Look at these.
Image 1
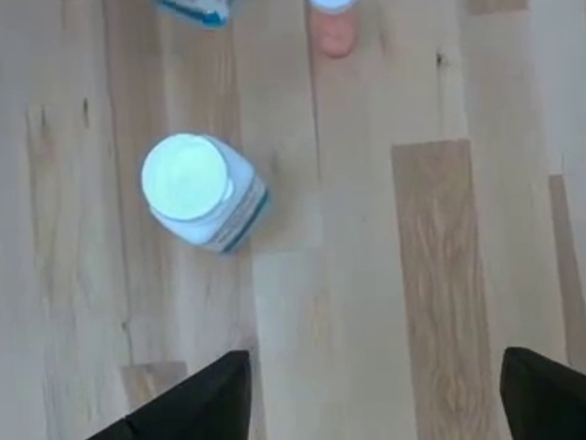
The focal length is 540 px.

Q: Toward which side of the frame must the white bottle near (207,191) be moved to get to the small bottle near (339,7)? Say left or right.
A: right
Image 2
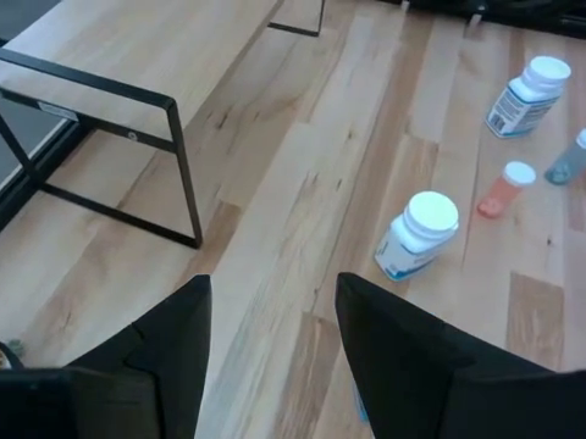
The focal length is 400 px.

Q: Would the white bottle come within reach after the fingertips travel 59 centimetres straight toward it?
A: yes
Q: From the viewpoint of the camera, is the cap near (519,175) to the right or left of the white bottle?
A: right
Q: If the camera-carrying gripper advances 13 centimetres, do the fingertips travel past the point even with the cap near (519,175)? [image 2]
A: no
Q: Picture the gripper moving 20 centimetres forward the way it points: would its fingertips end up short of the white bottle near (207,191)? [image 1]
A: no
